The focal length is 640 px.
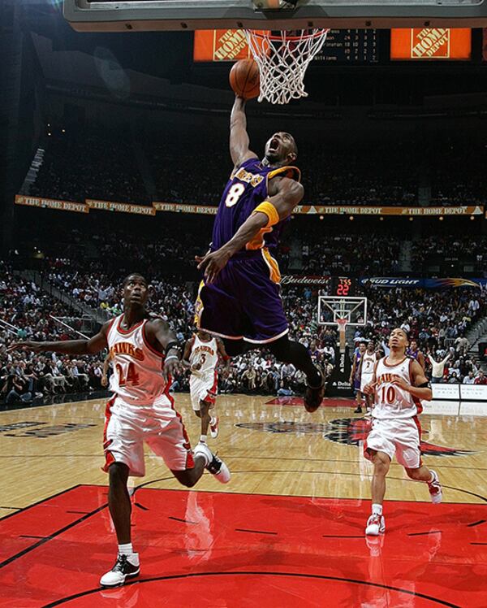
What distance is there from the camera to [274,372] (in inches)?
786

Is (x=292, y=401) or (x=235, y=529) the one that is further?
(x=292, y=401)

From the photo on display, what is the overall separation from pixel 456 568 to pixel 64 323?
731 inches

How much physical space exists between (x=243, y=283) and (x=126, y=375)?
0.99 m

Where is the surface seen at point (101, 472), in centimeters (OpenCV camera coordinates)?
(-156, 185, 700)

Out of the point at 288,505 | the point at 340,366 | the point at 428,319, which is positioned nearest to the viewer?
the point at 288,505

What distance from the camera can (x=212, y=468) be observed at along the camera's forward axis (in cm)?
486

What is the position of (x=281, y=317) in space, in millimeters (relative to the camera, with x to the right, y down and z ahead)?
(230, 82, 3873)

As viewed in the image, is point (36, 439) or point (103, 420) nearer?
point (36, 439)

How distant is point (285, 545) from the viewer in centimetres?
455

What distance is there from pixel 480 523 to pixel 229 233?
130 inches

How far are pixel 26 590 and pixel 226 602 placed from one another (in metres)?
1.13

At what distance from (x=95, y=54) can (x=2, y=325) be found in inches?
704

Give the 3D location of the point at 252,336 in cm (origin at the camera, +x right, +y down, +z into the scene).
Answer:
(6, 19, 387)

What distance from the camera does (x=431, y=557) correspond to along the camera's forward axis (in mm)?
4340

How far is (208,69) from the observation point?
24.2 m

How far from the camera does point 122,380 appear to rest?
13.5 ft

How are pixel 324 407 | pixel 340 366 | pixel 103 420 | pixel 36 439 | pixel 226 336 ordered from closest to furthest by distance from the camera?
pixel 226 336, pixel 36 439, pixel 103 420, pixel 324 407, pixel 340 366

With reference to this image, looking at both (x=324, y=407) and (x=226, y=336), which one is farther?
(x=324, y=407)

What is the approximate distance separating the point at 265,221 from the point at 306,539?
2.54 metres

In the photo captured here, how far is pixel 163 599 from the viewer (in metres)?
3.48

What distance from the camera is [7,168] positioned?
26.3 m

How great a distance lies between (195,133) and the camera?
1350 inches
